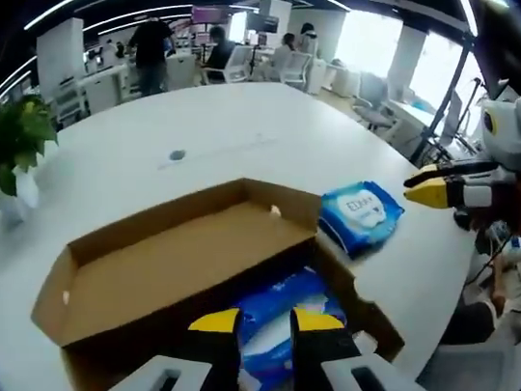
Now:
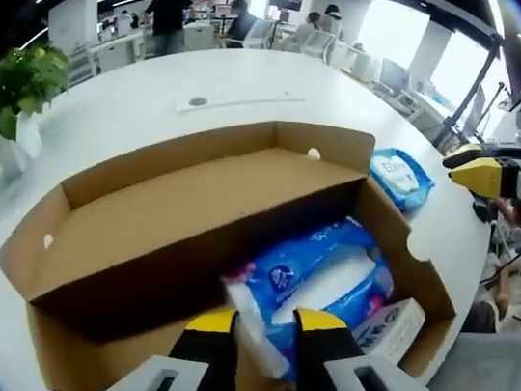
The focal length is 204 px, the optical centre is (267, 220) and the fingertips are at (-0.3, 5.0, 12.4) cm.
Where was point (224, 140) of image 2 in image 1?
[200, 202]
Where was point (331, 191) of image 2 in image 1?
[286, 252]
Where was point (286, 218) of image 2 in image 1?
[250, 275]
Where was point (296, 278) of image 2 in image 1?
[257, 323]
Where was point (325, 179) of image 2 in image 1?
[281, 241]
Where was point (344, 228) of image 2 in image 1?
[301, 277]
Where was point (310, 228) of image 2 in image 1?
[272, 279]
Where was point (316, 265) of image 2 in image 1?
[275, 311]
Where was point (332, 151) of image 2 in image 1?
[289, 210]
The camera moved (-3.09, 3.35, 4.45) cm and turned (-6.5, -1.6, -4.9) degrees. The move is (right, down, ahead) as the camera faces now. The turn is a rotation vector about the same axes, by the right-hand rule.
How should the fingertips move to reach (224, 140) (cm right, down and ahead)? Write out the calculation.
Same point in image 1: (200, 202)
Lens distortion: too large to triangulate
Depth ≈ 23.5 cm
Right of the camera ≈ -5.3 cm
Down from the camera ≈ -9.9 cm
From the fingertips = (right, down, depth) − fingertips = (-5.3, -9.9, 23.5) − (-0.3, 5.0, 12.4) = (-5.0, -14.9, 11.1) cm
If I closed now, would that point be between the fingertips? no
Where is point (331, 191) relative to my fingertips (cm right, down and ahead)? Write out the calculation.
Same point in image 1: (286, 252)
Lens distortion: too large to triangulate
Depth ≈ 14.7 cm
Right of the camera ≈ 4.8 cm
Down from the camera ≈ -2.1 cm
From the fingertips = (right, down, depth) − fingertips = (4.8, -2.1, 14.7) − (-0.3, 5.0, 12.4) = (5.1, -7.1, 2.3) cm
If I closed now, would that point be between the fingertips? no
